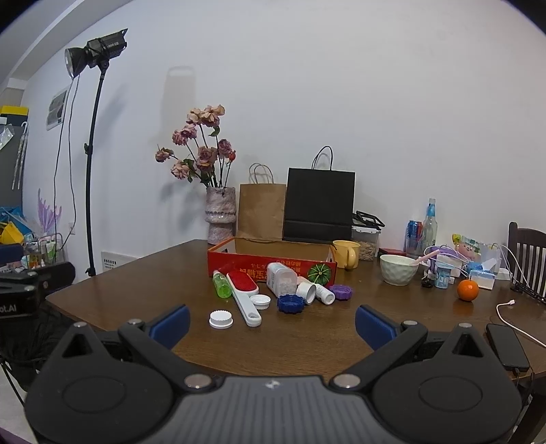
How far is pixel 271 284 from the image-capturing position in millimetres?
578

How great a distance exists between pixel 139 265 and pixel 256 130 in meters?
0.74

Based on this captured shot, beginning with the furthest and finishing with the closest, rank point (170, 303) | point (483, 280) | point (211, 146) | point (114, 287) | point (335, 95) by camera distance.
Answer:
point (211, 146) > point (335, 95) > point (483, 280) > point (114, 287) > point (170, 303)

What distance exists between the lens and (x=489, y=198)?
82.6 cm

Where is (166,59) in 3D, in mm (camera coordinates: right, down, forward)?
(-606, -1055, 1052)

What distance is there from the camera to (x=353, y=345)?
1.240 ft

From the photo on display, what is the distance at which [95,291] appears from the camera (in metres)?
0.49

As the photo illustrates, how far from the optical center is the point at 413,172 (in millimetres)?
909

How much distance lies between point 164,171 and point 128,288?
826mm

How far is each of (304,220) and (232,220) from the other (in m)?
0.31

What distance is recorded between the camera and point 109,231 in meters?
1.34

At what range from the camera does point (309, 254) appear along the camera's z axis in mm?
837

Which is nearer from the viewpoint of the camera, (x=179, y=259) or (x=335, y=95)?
(x=179, y=259)

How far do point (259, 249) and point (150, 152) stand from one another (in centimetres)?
85.3

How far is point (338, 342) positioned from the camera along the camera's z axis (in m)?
0.39

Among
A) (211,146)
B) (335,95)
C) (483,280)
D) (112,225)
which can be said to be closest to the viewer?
(483,280)

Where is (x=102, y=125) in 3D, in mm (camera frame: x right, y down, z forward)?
(-1104, -777, 1226)

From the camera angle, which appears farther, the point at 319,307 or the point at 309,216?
the point at 309,216

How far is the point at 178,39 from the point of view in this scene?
3.321 ft

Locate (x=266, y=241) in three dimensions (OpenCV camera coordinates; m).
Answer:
(-0.027, -0.016, 0.852)

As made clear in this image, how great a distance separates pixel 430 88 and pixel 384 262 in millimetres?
844

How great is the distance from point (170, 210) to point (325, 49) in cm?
108.2

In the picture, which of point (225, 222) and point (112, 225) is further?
point (112, 225)
